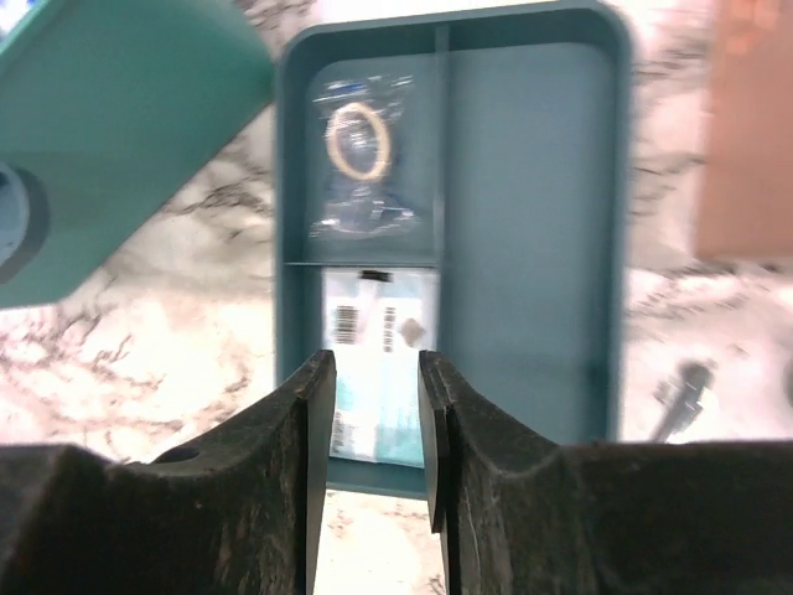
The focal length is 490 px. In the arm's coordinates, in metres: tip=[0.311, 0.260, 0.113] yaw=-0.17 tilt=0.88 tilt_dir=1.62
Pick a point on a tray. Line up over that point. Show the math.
Tray: pixel (516, 123)
Spot straight below the gripper: (431, 332)
Offset right in the picture ≈ 0.041 m
Offset up in the picture ≈ 0.097 m
Picture right, in the arm's axes = (cos(yaw), sin(yaw)) = (cos(-0.17), sin(-0.17)) = (0.986, -0.169)
Picture up, in the arm's axes = (-sin(yaw), cos(yaw)) = (0.169, 0.986)
Move = offset right × picture right + offset up × picture up = 0.041 × (0.986, -0.169) + 0.097 × (0.169, 0.986) = (0.057, 0.089) m
Target = tip + move = (0.311, 0.260) + (0.057, 0.089) = (0.368, 0.349) m
Distance to move = √(0.057² + 0.089²) = 0.106 m
Already lined up (within 0.02 m)? 0.106 ≥ 0.02, so no
